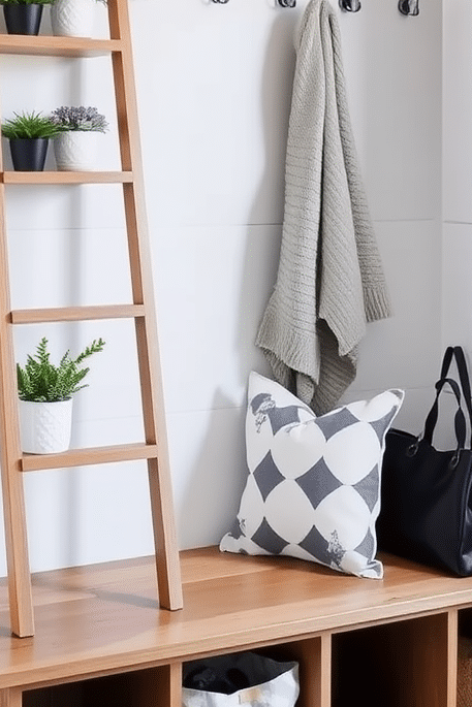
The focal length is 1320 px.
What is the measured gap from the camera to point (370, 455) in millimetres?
2884

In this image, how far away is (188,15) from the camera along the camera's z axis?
9.53 feet

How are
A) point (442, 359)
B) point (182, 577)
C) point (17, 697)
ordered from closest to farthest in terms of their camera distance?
1. point (17, 697)
2. point (182, 577)
3. point (442, 359)

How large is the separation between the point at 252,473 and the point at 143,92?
34.7 inches

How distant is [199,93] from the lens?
2.95m

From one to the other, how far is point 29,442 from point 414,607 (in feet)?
2.84

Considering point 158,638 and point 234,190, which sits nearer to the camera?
point 158,638

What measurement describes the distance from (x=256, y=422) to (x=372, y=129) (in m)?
0.79

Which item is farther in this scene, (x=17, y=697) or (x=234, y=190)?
(x=234, y=190)

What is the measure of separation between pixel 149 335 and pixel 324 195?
2.09 feet

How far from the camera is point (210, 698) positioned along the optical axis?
8.61ft

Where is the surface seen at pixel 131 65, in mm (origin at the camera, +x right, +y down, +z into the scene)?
(-211, -585, 2648)

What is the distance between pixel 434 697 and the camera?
292cm

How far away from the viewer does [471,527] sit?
292 centimetres

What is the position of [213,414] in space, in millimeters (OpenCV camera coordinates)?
(-53, 139, 3050)

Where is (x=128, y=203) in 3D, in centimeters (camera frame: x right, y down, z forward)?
(-22, -30, 265)

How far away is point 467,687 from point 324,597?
0.52 m

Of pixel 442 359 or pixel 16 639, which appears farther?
pixel 442 359

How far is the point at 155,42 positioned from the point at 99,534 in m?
1.09

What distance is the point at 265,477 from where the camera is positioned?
294 centimetres

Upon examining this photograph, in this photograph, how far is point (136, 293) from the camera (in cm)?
266

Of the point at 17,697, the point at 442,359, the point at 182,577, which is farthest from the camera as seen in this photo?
the point at 442,359

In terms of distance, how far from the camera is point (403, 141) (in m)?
3.26
